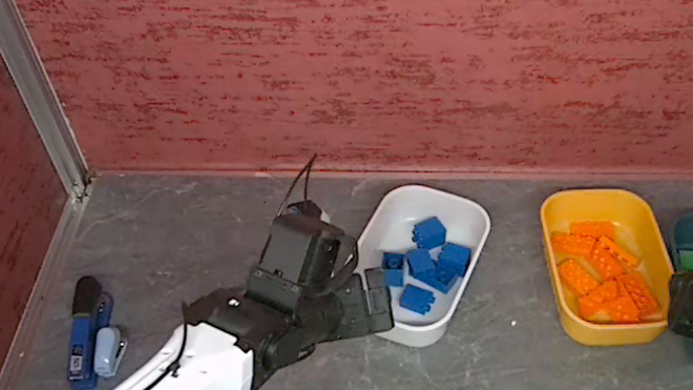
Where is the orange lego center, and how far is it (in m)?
(572, 269), 1.099 m
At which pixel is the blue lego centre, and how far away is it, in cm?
(453, 260), 109.6 cm
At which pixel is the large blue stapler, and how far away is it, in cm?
(93, 308), 104.8 cm
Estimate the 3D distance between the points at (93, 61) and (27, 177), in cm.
20.2
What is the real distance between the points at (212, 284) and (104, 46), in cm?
37.1
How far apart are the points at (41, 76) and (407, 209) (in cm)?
57.2
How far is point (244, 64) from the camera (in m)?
1.106
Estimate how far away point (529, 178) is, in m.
1.254
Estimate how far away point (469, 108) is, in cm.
116.3
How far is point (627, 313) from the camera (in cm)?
106.3
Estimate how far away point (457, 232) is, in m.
1.153
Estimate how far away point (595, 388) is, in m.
0.999
